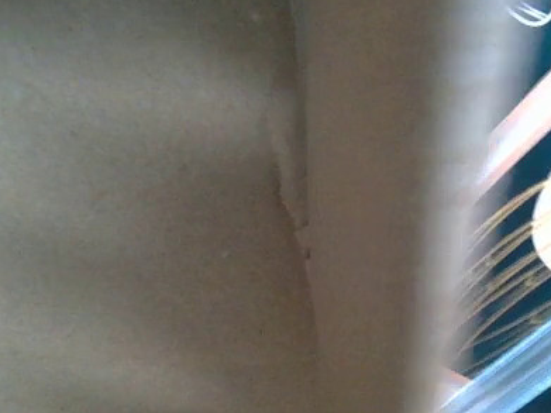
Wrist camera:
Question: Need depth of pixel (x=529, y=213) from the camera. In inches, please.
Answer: 19.1 inches.

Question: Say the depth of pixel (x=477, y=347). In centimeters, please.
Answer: 59.1 centimeters.

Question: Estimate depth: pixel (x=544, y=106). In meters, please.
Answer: 0.424 meters.

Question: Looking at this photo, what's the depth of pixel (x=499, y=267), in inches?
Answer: 20.5 inches.

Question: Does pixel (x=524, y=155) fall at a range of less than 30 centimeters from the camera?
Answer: No.

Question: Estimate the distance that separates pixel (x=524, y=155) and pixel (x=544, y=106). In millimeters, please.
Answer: 44 millimeters.

